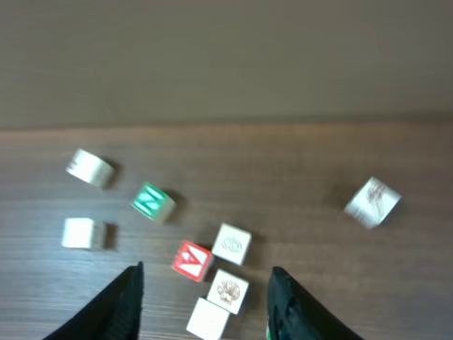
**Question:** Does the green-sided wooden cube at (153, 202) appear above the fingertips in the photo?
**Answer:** Yes.

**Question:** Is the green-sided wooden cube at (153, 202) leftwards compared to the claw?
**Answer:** yes

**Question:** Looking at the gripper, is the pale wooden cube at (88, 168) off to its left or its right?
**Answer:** From what I can see, left.

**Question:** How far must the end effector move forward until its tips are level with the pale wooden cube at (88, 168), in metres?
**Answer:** The pale wooden cube at (88, 168) is 0.25 m ahead.

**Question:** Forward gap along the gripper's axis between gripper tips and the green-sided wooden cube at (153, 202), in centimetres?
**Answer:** Roughly 21 cm.

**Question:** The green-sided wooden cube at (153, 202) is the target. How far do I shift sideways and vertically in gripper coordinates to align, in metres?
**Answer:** To center the green-sided wooden cube at (153, 202) on the tool axis, the gripper moves 0.06 m to the left and 0.10 m down.

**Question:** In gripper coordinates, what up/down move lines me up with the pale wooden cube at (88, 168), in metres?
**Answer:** In the end effector's frame, the vertical correction needed to align with the pale wooden cube at (88, 168) is 0.08 m down.

